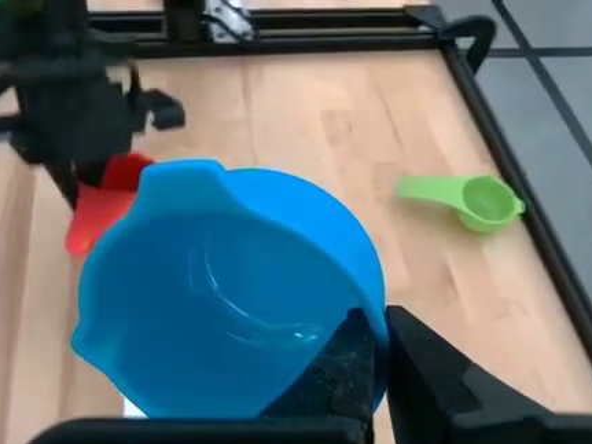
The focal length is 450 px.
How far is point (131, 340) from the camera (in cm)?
11.5
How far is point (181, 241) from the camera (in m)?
0.121
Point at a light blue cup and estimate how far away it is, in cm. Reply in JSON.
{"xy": [232, 268], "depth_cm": 13.2}
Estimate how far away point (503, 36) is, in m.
2.288
